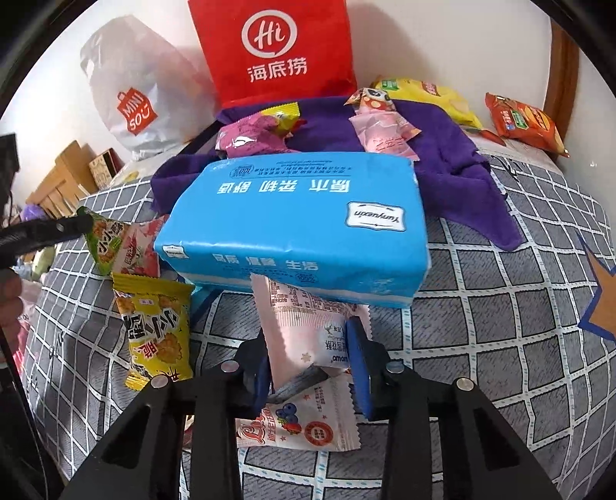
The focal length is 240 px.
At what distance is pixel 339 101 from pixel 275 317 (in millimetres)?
316

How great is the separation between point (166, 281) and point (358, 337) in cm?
12.4

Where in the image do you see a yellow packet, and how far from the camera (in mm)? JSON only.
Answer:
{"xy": [158, 331], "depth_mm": 112}

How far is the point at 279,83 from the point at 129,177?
32.2 cm

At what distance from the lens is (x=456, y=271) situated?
14.5 cm

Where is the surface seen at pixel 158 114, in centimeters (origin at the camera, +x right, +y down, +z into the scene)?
(-27.1, -25.9, 29.0)

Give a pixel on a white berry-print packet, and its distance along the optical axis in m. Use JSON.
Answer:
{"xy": [304, 423], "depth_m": 0.095}

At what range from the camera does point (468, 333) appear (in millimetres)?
119

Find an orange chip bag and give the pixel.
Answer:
(528, 123)

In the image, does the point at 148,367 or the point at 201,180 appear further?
the point at 201,180

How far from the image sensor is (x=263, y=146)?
0.608ft

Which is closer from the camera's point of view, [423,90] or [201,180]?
[201,180]

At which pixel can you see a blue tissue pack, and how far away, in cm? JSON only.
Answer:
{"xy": [300, 227], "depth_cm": 10.9}

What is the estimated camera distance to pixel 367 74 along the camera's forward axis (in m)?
0.340

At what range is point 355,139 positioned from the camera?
252 millimetres

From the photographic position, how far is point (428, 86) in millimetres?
283

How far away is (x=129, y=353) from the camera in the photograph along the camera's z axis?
134 millimetres

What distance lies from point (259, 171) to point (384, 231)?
84mm

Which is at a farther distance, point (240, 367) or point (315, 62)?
point (315, 62)

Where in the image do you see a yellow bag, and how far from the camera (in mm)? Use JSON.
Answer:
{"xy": [431, 96], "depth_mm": 269}

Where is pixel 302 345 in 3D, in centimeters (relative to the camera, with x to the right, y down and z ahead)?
(-0.4, 3.6, 9.7)

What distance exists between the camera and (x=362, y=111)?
0.741ft

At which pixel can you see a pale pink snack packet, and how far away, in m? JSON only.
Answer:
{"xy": [304, 327], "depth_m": 0.103}
